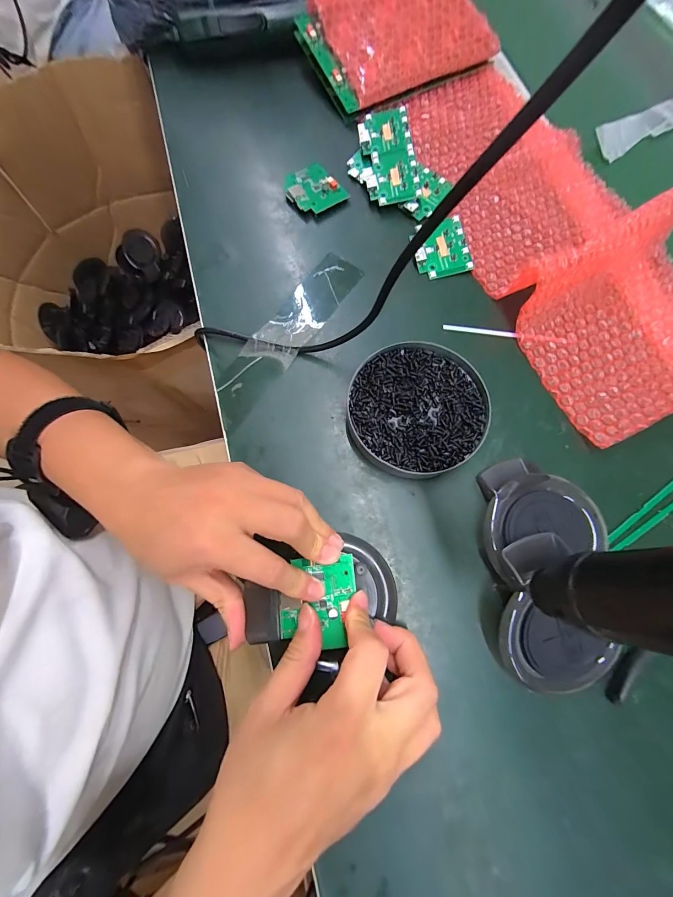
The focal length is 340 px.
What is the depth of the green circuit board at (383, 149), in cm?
35.5
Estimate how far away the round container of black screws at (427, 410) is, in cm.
27.9
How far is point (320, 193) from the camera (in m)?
0.35
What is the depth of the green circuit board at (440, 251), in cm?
32.8
